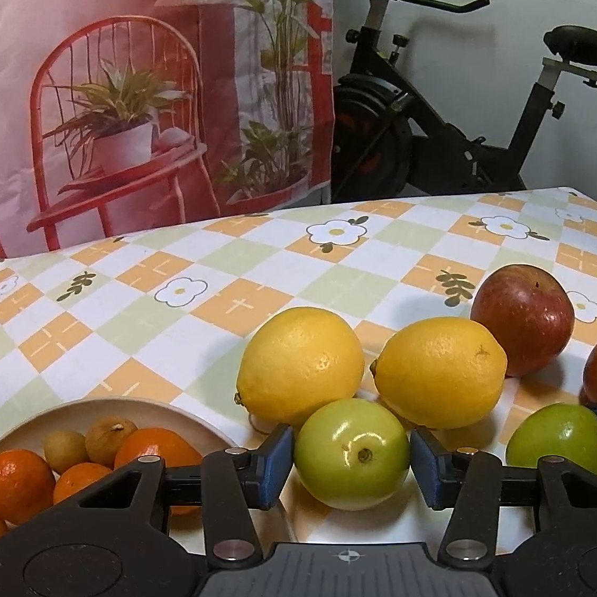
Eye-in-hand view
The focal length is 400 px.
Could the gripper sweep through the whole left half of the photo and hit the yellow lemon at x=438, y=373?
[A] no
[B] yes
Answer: [A] no
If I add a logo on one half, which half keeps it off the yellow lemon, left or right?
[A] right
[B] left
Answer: [B] left
